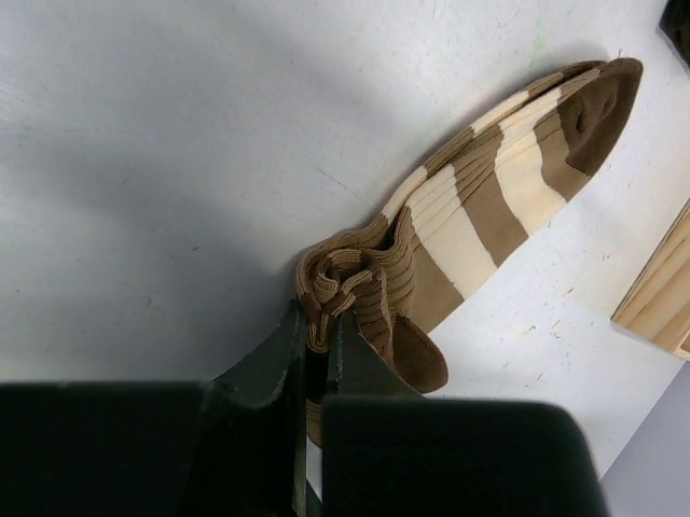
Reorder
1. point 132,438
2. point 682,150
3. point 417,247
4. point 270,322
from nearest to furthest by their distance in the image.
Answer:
1. point 132,438
2. point 270,322
3. point 417,247
4. point 682,150

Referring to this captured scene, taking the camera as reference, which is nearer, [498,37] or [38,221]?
[38,221]

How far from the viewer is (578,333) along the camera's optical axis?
328mm

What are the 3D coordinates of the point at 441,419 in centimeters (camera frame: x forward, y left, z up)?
(3.2, -0.8, -1.2)

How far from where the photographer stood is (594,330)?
34.4cm

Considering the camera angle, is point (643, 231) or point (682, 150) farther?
point (643, 231)

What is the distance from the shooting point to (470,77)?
0.515ft

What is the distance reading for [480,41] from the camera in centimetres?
15.2

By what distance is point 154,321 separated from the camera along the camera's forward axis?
131mm

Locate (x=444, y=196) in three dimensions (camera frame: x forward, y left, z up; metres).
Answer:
(0.173, -0.042, 0.027)

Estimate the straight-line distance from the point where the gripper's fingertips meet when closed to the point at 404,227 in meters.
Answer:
0.044

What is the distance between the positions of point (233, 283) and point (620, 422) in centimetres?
60.3

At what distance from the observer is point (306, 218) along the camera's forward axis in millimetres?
145

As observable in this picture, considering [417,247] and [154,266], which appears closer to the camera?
[154,266]

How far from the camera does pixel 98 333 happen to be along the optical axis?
123 millimetres

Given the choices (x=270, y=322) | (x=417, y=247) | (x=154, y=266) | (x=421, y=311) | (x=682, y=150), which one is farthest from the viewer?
(x=682, y=150)

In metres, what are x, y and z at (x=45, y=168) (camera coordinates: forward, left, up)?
(0.099, 0.071, 0.022)

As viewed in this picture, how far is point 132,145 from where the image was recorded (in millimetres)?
107

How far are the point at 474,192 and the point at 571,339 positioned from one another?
0.210 metres

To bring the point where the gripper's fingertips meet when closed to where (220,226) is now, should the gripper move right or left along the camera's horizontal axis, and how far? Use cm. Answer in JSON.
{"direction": "left", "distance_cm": 3.2}

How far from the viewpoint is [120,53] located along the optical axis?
0.319 feet

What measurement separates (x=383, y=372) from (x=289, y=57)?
90mm

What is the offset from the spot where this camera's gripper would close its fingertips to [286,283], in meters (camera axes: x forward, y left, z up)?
(0.003, 0.015, 0.010)

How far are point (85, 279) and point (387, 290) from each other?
0.102 metres

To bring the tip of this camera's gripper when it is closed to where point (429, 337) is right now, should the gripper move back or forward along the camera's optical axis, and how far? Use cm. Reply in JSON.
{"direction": "forward", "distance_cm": 4.9}

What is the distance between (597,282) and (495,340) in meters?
0.111

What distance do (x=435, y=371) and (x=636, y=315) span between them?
0.785 feet
